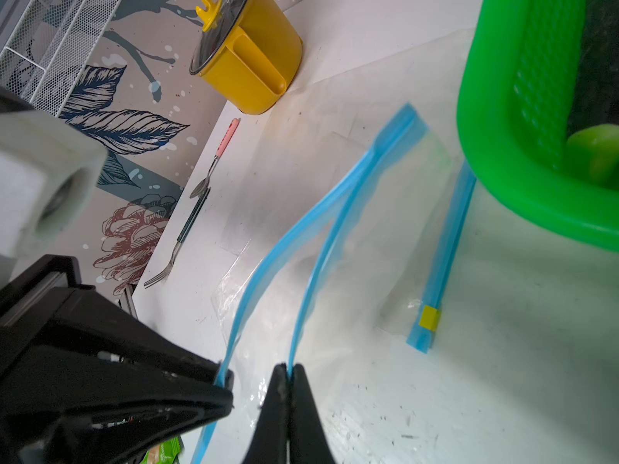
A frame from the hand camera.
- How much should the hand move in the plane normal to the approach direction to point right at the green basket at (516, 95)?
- It's 10.3 centimeters right and 8.6 centimeters up.
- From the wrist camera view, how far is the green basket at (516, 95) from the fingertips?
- My estimate: 15.1 centimeters.
